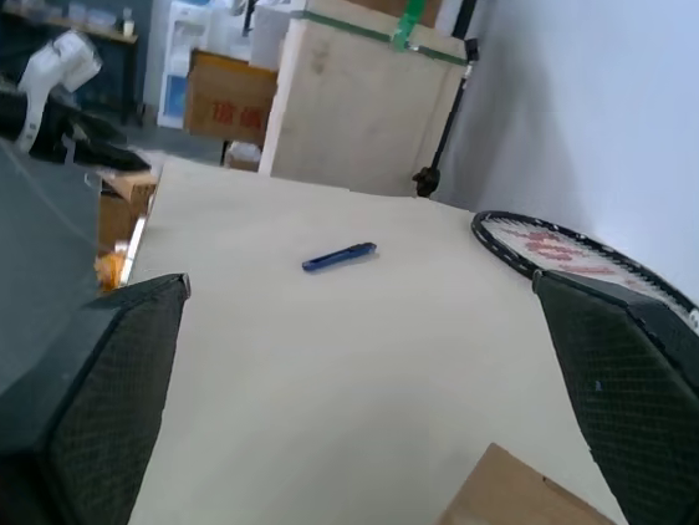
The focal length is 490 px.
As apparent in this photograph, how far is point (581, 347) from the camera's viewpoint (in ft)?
0.284

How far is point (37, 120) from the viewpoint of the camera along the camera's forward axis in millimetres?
449

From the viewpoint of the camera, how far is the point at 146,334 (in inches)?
3.16

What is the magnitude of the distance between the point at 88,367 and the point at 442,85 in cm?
115.6

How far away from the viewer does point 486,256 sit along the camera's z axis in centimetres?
65.3

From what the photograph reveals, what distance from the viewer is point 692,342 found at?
6.9 cm

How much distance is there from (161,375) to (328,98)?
3.327 ft

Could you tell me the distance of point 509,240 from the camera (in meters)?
0.722

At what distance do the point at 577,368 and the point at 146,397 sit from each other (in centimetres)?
7.4

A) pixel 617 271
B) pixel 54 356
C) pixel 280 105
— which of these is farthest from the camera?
pixel 280 105

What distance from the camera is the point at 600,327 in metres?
0.081

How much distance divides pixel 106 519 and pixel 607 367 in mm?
77

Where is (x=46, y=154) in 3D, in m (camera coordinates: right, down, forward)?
(-0.297, -0.105, 0.470)

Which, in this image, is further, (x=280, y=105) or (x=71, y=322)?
(x=280, y=105)

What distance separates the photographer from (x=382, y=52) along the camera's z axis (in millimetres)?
1028

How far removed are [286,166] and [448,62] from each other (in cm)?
43.0

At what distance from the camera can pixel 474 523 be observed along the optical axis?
203 mm

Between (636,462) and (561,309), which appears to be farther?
(561,309)

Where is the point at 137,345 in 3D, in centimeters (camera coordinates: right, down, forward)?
(-3.3, 1.3, 7.7)

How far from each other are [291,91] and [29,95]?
2.023 feet

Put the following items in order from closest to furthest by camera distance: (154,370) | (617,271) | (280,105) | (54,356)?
(54,356)
(154,370)
(617,271)
(280,105)

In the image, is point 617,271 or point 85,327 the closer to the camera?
point 85,327

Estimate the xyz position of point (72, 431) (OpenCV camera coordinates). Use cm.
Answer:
(-3.3, 2.0, 5.8)
